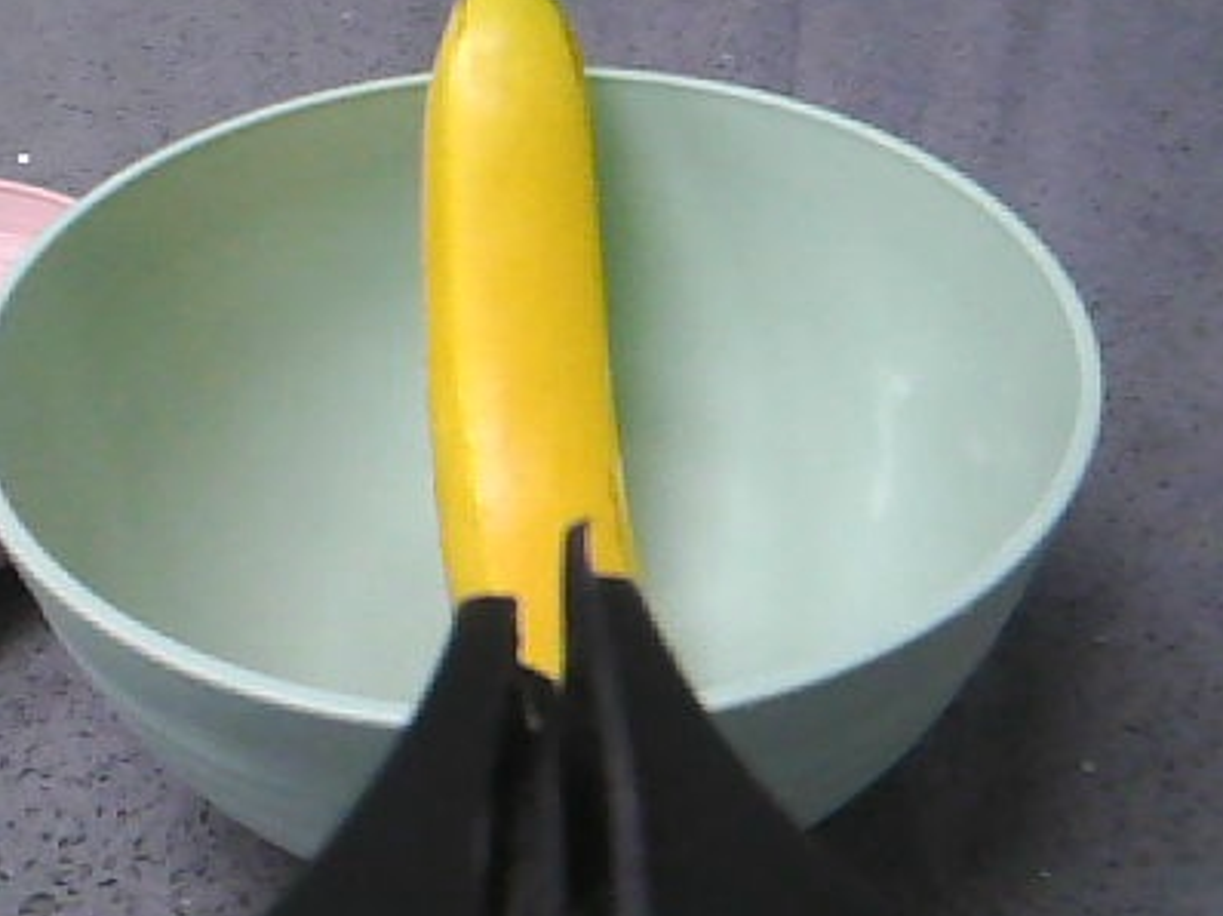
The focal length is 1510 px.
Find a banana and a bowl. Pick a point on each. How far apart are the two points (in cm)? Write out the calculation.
Banana: pixel (517, 318), depth: about 31.4 cm
Bowl: pixel (858, 364), depth: about 33.8 cm
Difference in the image plane: about 7.7 cm
Depth difference = 33.8 - 31.4 = 2.4 cm
Total distance = sqrt(difference in the image plane^2 + depth difference^2) = sqrt(7.7^2 + 2.4^2) = 8.1 cm
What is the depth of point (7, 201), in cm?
46.3
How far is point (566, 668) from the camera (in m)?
0.098
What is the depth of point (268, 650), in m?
0.313
